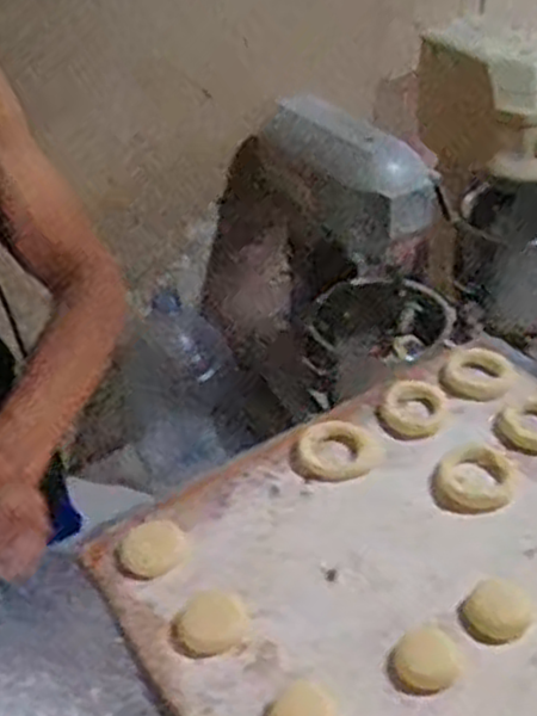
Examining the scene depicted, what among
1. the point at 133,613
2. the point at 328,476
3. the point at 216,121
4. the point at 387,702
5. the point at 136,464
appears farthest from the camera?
the point at 136,464

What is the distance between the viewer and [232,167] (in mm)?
1859

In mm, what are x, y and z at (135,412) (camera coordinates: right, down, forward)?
(-294, 120, 1977)

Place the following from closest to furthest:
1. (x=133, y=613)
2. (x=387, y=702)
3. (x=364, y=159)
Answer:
1. (x=387, y=702)
2. (x=133, y=613)
3. (x=364, y=159)

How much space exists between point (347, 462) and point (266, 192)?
1179 mm

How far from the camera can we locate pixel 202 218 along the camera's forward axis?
1948 millimetres

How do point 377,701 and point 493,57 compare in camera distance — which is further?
point 493,57

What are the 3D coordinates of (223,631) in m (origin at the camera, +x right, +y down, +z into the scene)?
(-0.031, 0.192, 0.630)

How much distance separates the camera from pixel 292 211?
1.82 m

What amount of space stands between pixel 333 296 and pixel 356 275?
0.07 metres

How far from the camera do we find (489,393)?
2.589ft

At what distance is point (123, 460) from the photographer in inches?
78.75

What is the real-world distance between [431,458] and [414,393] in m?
0.07

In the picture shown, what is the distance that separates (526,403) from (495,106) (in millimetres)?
1195

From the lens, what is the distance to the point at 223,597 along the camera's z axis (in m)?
0.65

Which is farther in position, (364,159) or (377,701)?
(364,159)

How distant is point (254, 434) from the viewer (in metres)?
2.00

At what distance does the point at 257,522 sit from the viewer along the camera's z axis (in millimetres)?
704

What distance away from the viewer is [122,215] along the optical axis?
200.7cm

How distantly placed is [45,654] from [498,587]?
32.1 centimetres

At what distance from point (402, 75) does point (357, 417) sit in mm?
1458

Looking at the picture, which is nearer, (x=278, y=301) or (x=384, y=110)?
(x=278, y=301)

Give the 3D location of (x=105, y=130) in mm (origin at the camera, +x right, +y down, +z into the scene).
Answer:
(-359, -501, 1955)
